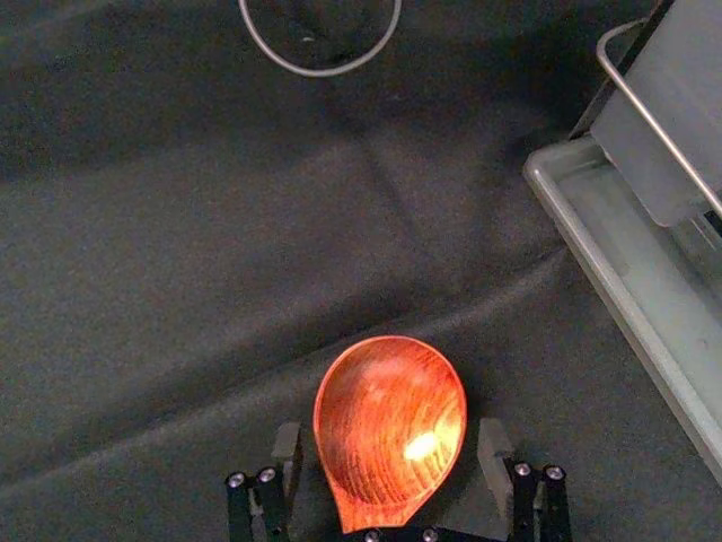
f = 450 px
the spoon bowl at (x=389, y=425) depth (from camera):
187 mm
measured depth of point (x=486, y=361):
213 mm
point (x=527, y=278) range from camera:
229 mm
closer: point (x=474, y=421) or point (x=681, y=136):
point (x=681, y=136)
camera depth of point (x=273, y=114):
272 mm
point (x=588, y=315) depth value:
220 mm
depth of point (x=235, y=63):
288 mm
